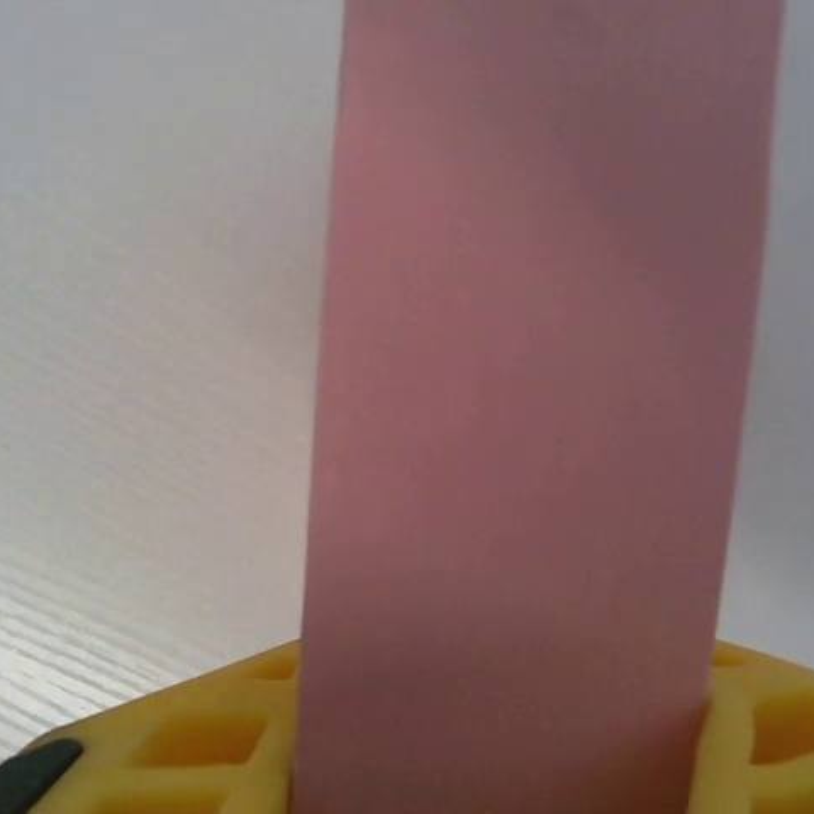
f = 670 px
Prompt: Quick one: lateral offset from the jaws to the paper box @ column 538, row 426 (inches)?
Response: Right by 0.3 inches

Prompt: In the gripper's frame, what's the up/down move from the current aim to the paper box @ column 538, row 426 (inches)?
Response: Up by 1.7 inches

